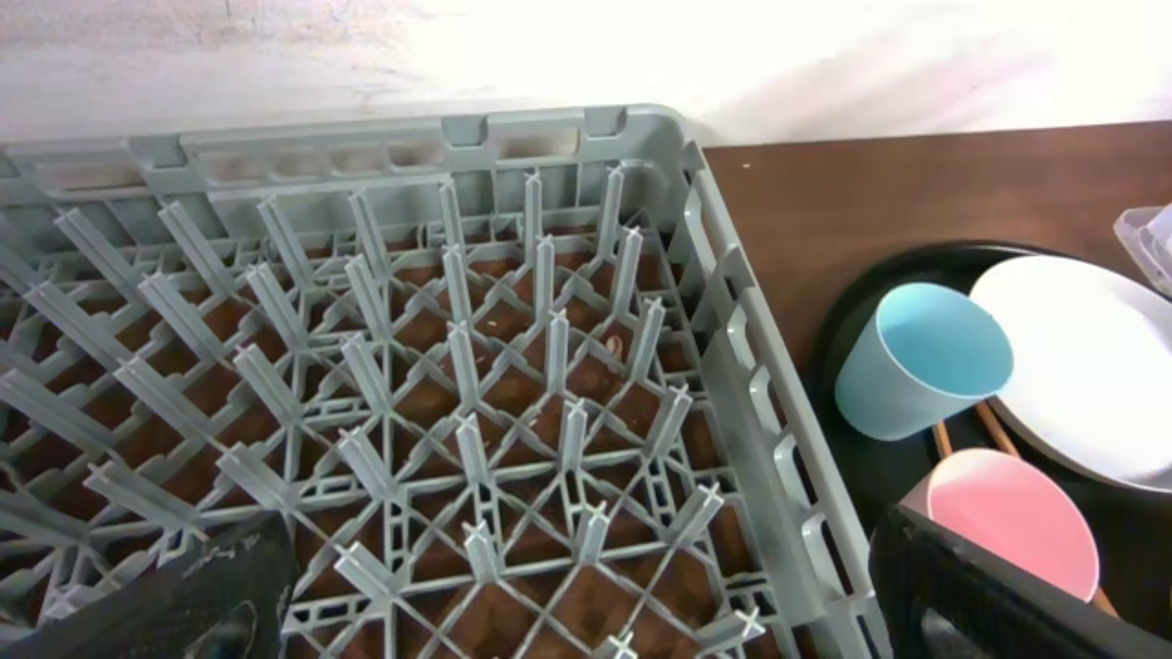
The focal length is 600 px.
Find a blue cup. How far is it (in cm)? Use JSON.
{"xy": [923, 359], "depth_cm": 37.0}
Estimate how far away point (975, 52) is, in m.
0.51
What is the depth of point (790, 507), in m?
0.30
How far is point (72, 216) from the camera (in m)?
0.34
